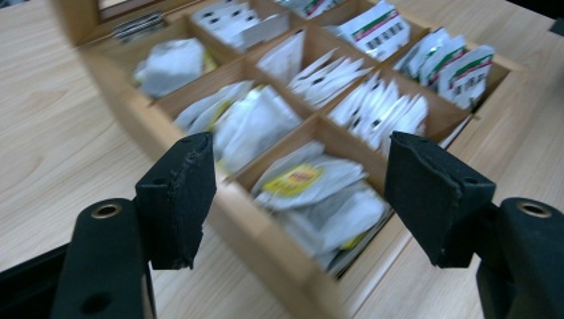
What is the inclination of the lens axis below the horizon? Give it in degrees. 55°
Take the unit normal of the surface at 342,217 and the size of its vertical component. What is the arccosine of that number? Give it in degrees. 7°
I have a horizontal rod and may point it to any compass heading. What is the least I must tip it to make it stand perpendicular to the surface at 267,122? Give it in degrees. 59°
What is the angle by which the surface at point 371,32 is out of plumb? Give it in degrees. 67°
